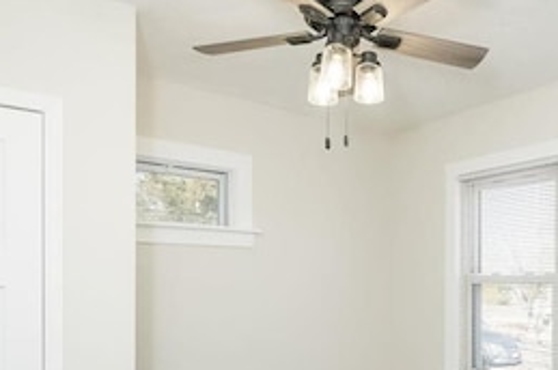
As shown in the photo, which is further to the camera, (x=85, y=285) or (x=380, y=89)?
(x=85, y=285)

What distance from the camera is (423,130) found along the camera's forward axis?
161 inches

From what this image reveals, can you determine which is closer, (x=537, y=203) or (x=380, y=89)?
(x=380, y=89)

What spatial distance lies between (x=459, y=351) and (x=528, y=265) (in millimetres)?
772

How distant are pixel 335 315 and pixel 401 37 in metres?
2.41

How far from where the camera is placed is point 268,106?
153 inches

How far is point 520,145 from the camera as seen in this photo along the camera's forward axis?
3281mm

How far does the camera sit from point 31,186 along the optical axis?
2.40 meters

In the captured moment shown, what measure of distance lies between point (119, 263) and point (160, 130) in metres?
1.20

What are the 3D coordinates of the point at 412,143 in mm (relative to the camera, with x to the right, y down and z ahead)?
(1026, -297, 4175)

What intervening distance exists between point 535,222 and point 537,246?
0.49ft

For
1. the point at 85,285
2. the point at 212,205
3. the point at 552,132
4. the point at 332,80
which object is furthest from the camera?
the point at 212,205

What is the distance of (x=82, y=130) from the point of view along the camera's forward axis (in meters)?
2.52

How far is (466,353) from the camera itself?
140 inches

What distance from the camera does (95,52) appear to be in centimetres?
261

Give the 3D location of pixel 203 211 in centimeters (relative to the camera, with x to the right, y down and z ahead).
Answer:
(-43, 20, 370)

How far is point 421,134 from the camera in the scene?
13.5 ft

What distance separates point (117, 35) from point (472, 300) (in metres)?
2.59

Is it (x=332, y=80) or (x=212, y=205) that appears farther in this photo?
(x=212, y=205)

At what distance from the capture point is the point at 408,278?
404 centimetres

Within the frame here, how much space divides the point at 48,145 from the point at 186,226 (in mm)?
1133

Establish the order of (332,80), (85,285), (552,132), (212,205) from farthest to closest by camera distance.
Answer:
(212,205) → (552,132) → (85,285) → (332,80)

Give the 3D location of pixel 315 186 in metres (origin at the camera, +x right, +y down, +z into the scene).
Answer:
(0.29, 0.03, 4.00)
